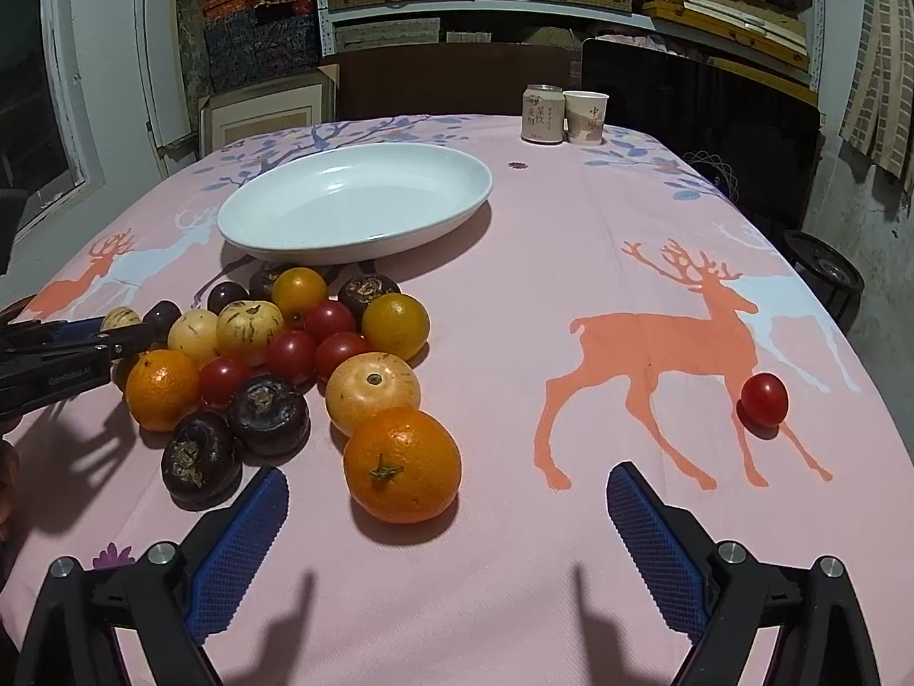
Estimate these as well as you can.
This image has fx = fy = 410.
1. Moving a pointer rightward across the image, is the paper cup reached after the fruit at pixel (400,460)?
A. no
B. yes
B
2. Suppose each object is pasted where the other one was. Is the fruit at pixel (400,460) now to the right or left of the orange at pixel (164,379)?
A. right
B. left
B
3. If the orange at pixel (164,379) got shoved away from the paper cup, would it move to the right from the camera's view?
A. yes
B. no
B
